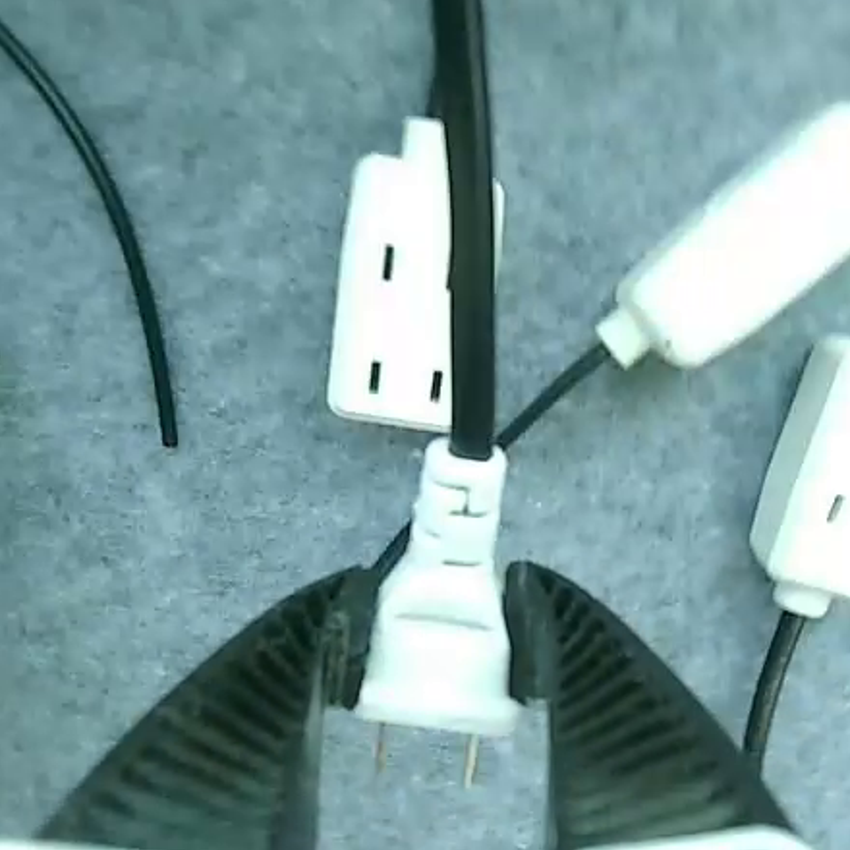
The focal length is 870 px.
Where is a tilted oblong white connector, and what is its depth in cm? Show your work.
Location: (764, 228)
Endpoints: (709, 199), (793, 302)
Apparent span = √((793 - 709)² + (302 - 199)²) = 133 px
Physical span ≈ 2.4 cm
Depth = focal length · physical span / apparent span = 870 · 2.4 / 133 = 15.7 cm
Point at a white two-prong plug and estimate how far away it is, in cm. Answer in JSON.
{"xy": [439, 655], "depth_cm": 11.7}
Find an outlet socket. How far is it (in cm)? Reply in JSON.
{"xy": [398, 286], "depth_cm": 16.2}
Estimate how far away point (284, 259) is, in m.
0.181
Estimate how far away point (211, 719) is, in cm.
9.3
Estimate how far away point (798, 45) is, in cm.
16.9
